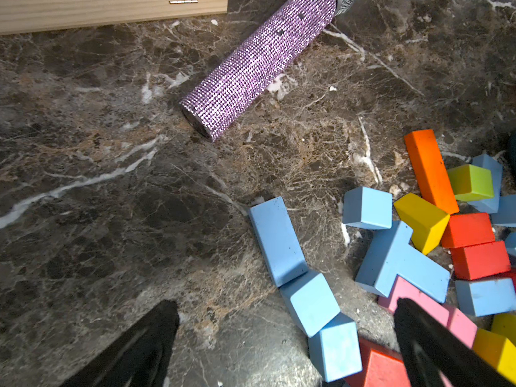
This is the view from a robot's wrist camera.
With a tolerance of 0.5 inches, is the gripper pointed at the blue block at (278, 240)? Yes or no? No.
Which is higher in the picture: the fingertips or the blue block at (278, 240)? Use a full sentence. In the picture, the blue block at (278, 240) appears higher than the fingertips.
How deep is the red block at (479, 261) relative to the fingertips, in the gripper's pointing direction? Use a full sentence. To be level with the red block at (479, 261), the gripper must still advance 10.4 centimetres.
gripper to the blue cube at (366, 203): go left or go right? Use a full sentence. For alignment with the blue cube at (366, 203), the direction of travel is right.
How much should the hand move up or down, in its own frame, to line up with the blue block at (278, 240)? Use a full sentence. The TCP, moving up or down in the tool frame to center on the blue block at (278, 240), needs to go 3.0 centimetres down.
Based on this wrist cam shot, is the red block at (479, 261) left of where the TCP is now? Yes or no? No.
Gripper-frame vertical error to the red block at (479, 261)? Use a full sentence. For the arm to point straight at the red block at (479, 261), its up/down shift in the gripper's own frame is 8.0 centimetres down.
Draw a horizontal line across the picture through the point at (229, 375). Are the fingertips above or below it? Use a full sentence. The fingertips appear above the point at (229, 375) in the picture.
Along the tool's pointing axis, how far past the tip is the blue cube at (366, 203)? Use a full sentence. The approach depth from the fingertips to the blue cube at (366, 203) is about 9.8 centimetres.
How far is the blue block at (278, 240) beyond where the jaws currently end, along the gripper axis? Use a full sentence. In the pointing direction, the distance still to close between the jaws and the blue block at (278, 240) is 7.5 centimetres.
